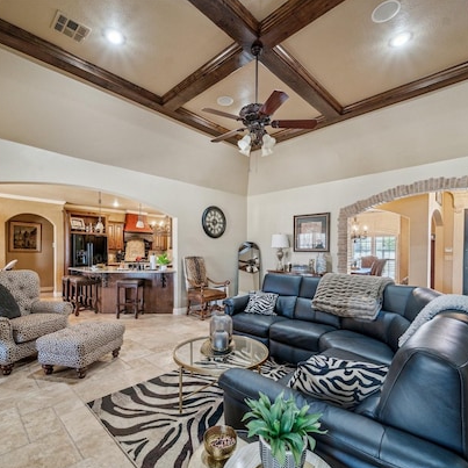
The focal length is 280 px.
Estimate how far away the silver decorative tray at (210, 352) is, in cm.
242.4
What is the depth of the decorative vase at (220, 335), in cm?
241.6
